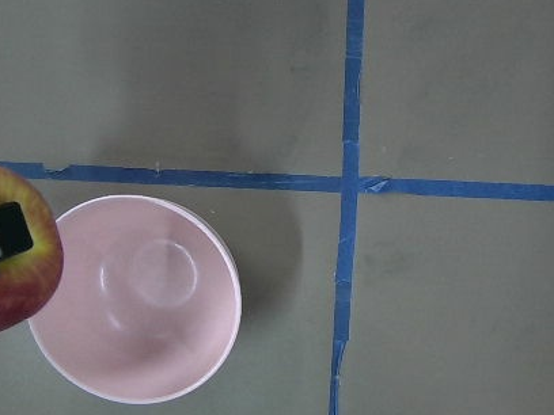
Input: The apple @ (33, 278) is less than 5 inches from camera, true?
Output: No.
Input: Find the depth of the bowl @ (141, 322).
Output: The bowl @ (141, 322) is at a depth of 16.3 inches.
Input: If you measured straight from the bowl @ (141, 322) to the spot at (479, 250) with a ruler, what would you get?
Output: Going straight from the bowl @ (141, 322) to the spot at (479, 250) covers 8.6 inches.
Input: Checking: how far is the spot at (493, 122) from my camera right now?
Output: The range from the camera to the spot at (493, 122) is 14.4 inches.
Input: What is the depth value of the spot at (479, 250)?
Output: Relative to the camera, the spot at (479, 250) sits at a depth of 14.9 inches.
